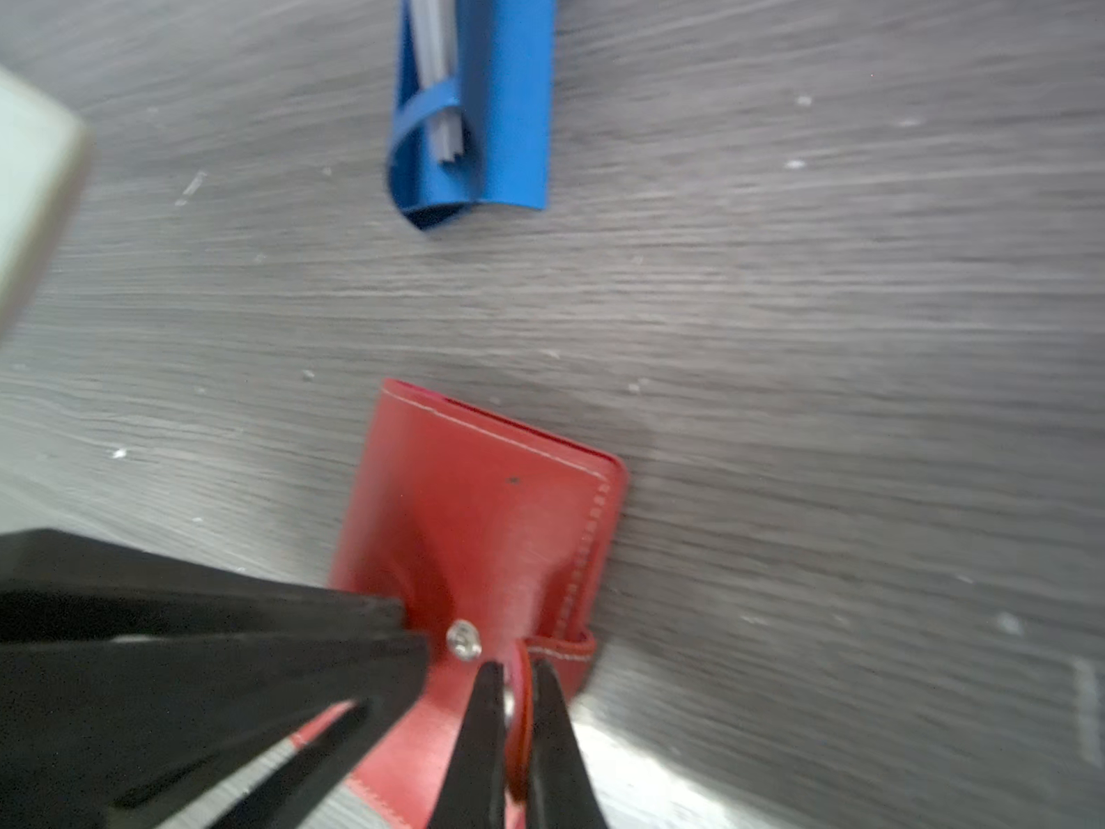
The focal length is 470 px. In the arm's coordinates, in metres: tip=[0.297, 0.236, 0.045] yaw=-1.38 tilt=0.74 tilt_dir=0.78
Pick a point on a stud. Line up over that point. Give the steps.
Stud: pixel (465, 640)
Where the gripper would land: (541, 661)
Error right in the picture ≈ -0.020 m
Error up in the picture ≈ 0.002 m
Picture right, in the arm's axes = (cos(yaw), sin(yaw)) = (cos(-1.38), sin(-1.38)) = (0.190, -0.982)
Picture up, in the arm's axes = (-sin(yaw), cos(yaw)) = (0.982, 0.190)
Move = error right · picture right + error up · picture up = -0.020 · (0.190, -0.982) + 0.002 · (0.982, 0.190) = (-0.002, 0.020) m
Target = tip + move = (0.297, 0.236) + (-0.002, 0.020) = (0.295, 0.256) m
Distance to move = √((-0.002)² + 0.020²) = 0.02010 m
Already lined up (within 0.02 m)? 0.02010 ≥ 0.02, so no
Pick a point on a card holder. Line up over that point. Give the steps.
Card holder: pixel (480, 513)
Where the gripper would land: (541, 661)
Error right in the picture ≈ -0.015 m
Error up in the picture ≈ 0.030 m
Picture right, in the arm's axes = (cos(yaw), sin(yaw)) = (cos(-1.38), sin(-1.38)) = (0.190, -0.982)
Picture up, in the arm's axes = (-sin(yaw), cos(yaw)) = (0.982, 0.190)
Move = error right · picture right + error up · picture up = -0.015 · (0.190, -0.982) + 0.030 · (0.982, 0.190) = (0.027, 0.020) m
Target = tip + move = (0.297, 0.236) + (0.027, 0.020) = (0.324, 0.256) m
Distance to move = √(0.027² + 0.020²) = 0.034 m
Already lined up (within 0.02 m)? 0.034 ≥ 0.02, so no
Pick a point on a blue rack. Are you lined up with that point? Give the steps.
Blue rack: pixel (502, 110)
Where the gripper would land: (541, 661)
Error right in the picture ≈ -0.012 m
Error up in the picture ≈ 0.134 m
Picture right, in the arm's axes = (cos(yaw), sin(yaw)) = (cos(-1.38), sin(-1.38)) = (0.190, -0.982)
Picture up, in the arm's axes = (-sin(yaw), cos(yaw)) = (0.982, 0.190)
Move = error right · picture right + error up · picture up = -0.012 · (0.190, -0.982) + 0.134 · (0.982, 0.190) = (0.129, 0.037) m
Target = tip + move = (0.297, 0.236) + (0.129, 0.037) = (0.426, 0.273) m
Distance to move = √(0.129² + 0.037²) = 0.134 m
Lined up (within 0.02 m)? 0.134 ≥ 0.02, so no
